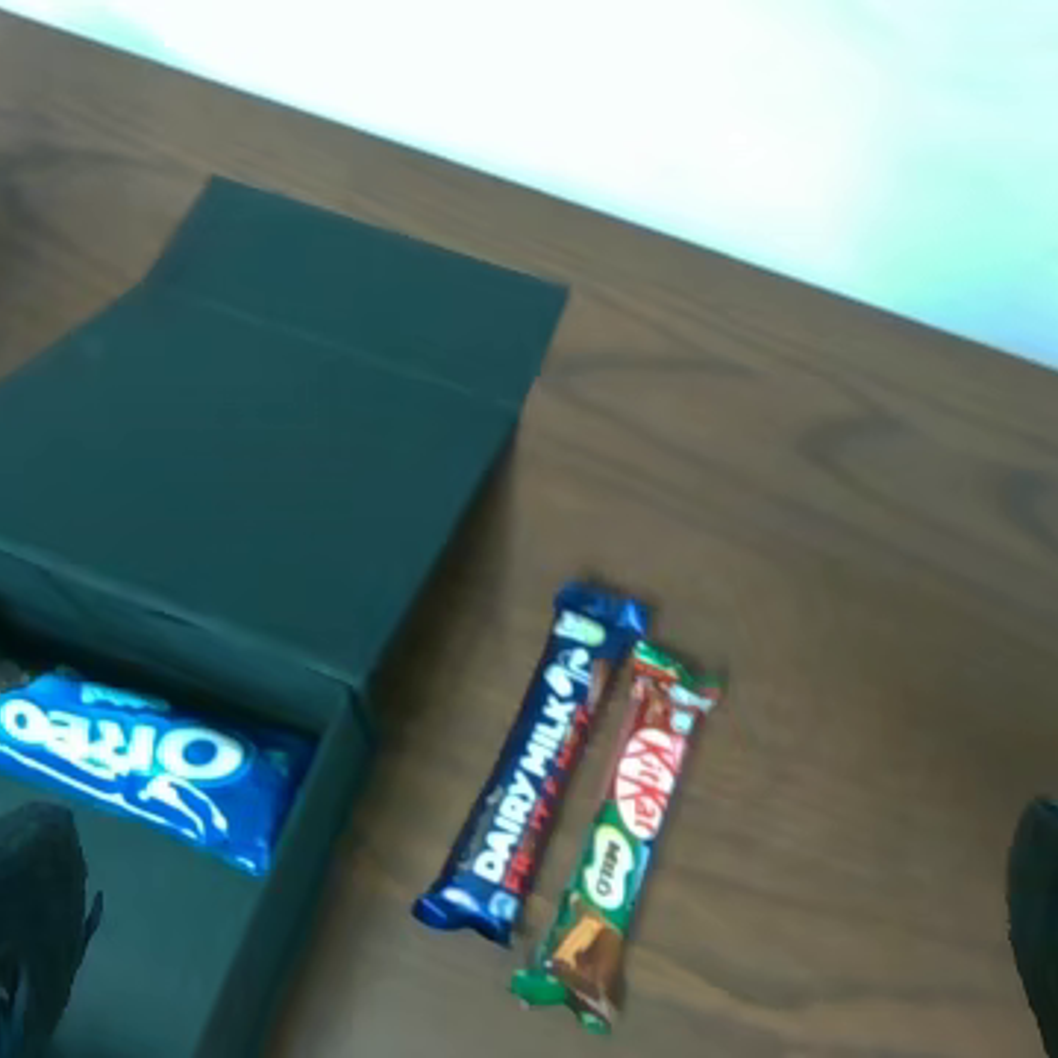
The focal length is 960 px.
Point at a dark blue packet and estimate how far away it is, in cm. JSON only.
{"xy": [471, 900], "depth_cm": 34.9}
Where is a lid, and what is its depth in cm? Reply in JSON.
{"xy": [224, 459], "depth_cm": 38.3}
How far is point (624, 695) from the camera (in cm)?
39.8
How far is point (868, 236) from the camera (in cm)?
47.8
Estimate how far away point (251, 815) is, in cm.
33.8
